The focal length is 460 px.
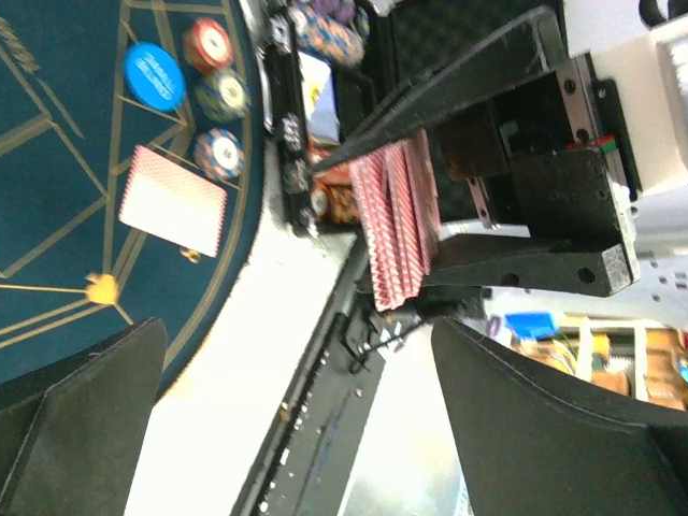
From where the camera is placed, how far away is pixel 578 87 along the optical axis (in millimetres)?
188

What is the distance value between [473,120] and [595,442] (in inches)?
7.70

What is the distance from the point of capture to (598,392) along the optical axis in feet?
0.28

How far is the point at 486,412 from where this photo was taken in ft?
0.35

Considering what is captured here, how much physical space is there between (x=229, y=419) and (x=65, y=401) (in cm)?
34.1

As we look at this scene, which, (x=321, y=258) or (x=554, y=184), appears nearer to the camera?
(x=554, y=184)

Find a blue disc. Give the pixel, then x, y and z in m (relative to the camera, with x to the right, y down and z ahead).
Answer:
(154, 75), at (-0.148, -0.142, 0.349)

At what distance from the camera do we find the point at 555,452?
0.08m

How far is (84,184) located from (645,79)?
0.31 meters

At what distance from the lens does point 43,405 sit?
2.91 inches

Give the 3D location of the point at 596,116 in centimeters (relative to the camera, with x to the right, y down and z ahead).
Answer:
(9.9, -5.6, 19.0)

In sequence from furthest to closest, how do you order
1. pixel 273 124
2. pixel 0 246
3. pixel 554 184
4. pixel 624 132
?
pixel 273 124, pixel 0 246, pixel 554 184, pixel 624 132

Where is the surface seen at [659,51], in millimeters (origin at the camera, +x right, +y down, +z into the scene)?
(101, -66, 156)

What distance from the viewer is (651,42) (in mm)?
169

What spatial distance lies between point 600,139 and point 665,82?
0.120 ft

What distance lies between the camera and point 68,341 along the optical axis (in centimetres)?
28.5

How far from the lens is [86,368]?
3.59 inches

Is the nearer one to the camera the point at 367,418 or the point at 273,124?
the point at 273,124
